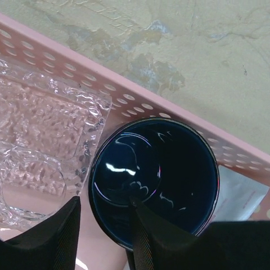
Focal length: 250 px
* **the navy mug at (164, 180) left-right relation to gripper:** Right
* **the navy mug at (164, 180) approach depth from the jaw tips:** 2.1 in
